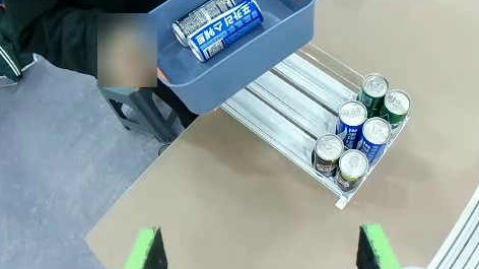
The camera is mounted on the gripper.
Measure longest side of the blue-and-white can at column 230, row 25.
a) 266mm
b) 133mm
b
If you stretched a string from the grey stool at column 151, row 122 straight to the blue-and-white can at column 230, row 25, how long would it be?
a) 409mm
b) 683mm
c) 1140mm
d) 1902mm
c
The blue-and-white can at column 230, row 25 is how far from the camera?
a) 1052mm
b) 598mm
b
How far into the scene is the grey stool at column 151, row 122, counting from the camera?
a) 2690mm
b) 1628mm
b
